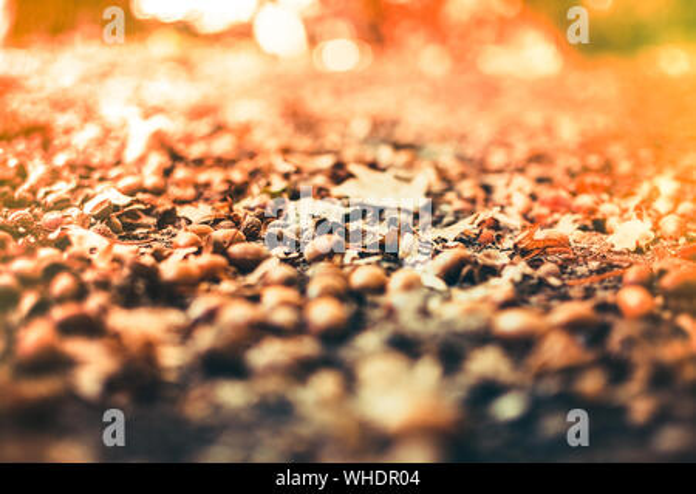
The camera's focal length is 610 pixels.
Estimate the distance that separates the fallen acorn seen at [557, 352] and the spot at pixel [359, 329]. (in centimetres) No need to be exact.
approx. 8 cm
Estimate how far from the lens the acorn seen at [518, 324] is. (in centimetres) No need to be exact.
approx. 25 cm
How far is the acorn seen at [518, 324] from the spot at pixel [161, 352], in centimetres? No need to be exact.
approx. 15 cm
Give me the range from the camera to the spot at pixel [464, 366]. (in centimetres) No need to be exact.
approx. 24 cm
